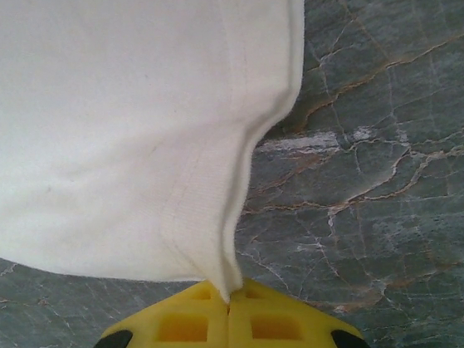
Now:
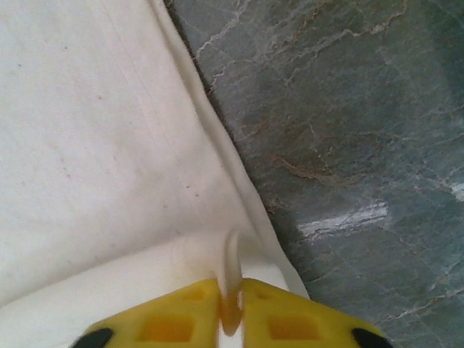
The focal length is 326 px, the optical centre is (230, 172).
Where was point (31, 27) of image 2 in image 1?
out of view
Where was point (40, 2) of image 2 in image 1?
out of view
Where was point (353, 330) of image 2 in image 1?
on the gripper
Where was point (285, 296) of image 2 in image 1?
on the gripper
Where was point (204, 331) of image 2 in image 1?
on the gripper
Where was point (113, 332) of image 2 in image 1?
on the gripper
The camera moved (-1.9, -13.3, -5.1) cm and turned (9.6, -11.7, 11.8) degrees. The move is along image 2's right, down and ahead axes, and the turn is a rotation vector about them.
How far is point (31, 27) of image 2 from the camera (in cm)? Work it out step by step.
Same point in image 1: out of view, so can't triangulate
Depth by eye ≈ 11.3 cm
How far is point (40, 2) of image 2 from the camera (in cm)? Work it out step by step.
Same point in image 1: out of view, so can't triangulate
Depth by eye ≈ 10.8 cm
